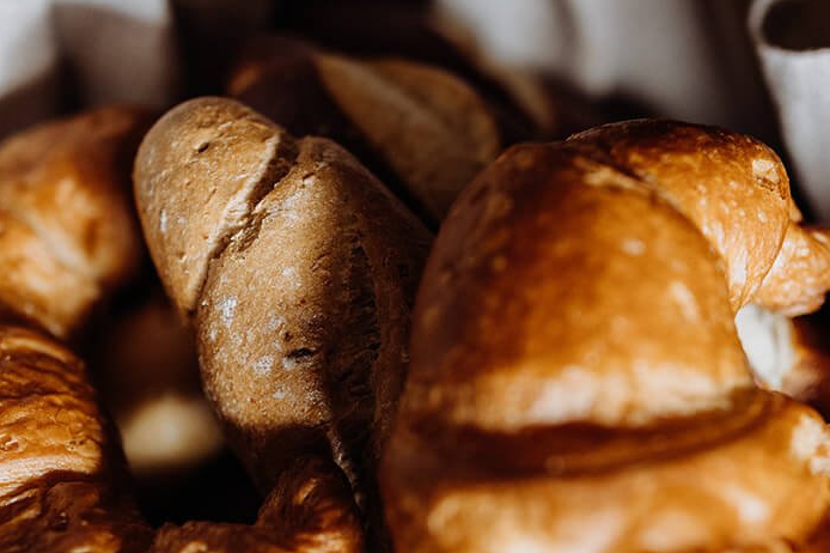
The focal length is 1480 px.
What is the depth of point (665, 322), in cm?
23.2
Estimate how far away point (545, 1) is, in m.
0.417
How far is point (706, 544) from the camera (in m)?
0.222
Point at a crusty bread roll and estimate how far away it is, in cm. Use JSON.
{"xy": [645, 500], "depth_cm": 21.9}
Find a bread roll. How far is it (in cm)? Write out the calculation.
Location: (284, 280)
Edges: (207, 97), (371, 487)
Size in the image = √((371 - 207)² + (487 - 97)²) = 423 px
Physical size ≈ 8.5 cm
Depth = focal length · physical size / size in the image = 1480 · 8.5 / 423 = 29.7 cm
